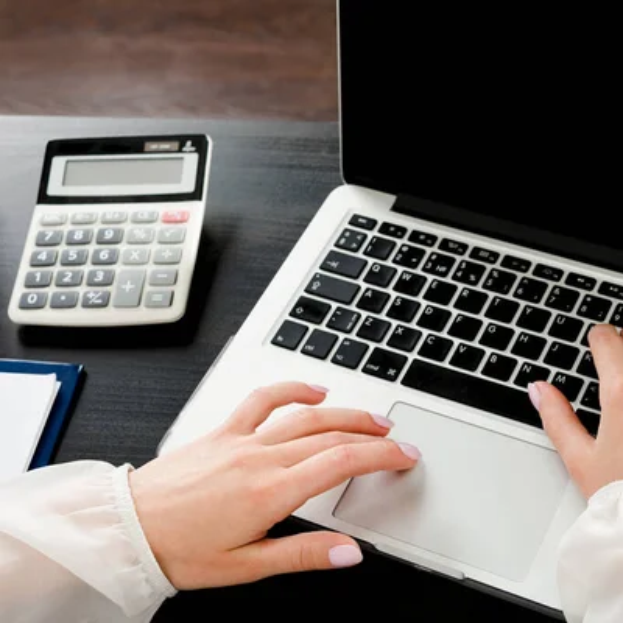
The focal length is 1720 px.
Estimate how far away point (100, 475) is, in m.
0.865
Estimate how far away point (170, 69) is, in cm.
128.7
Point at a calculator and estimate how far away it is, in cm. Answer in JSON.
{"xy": [114, 232], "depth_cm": 98.7}
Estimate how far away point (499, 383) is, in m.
0.902
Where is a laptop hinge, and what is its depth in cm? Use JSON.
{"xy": [592, 254], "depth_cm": 94.7}
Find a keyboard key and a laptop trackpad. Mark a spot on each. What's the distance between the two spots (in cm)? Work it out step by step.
Keyboard key: pixel (472, 391), depth ~ 89.9 cm
Laptop trackpad: pixel (461, 494), depth ~ 86.1 cm
Gap across the image ~ 5.0 cm
Depth gap = 89.9 - 86.1 = 3.8 cm
Total distance = sqrt(gap across the image**2 + depth gap**2) = sqrt(5.0**2 + 3.8**2) = 6.3 cm
